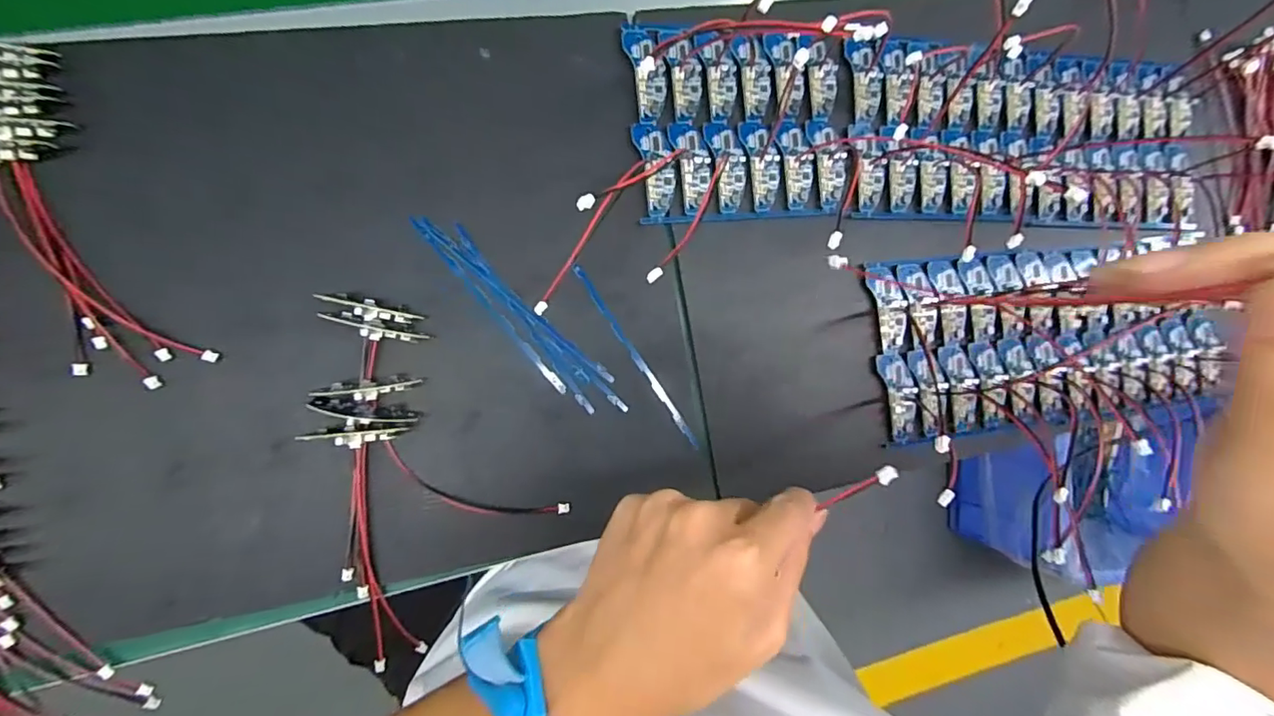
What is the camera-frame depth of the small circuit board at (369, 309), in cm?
34.4
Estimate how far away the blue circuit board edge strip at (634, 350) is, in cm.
38.2
